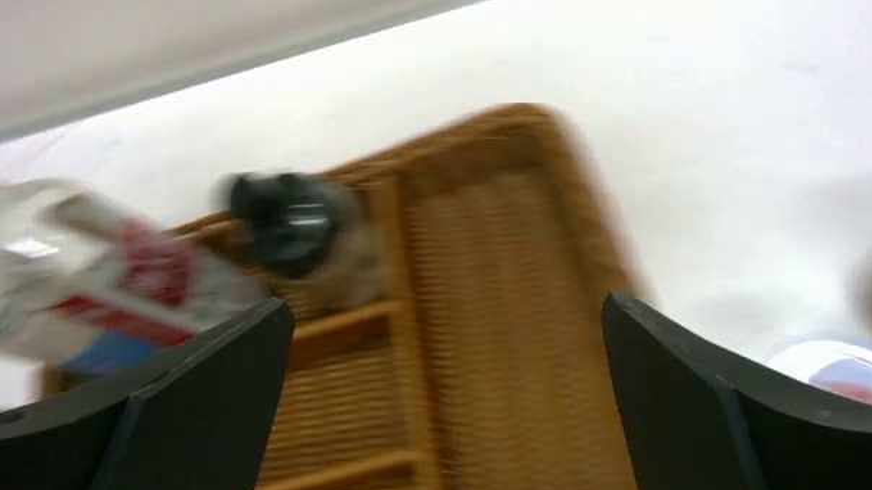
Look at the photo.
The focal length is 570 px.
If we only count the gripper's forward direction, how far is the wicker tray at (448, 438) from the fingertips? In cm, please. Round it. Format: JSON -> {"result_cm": 4}
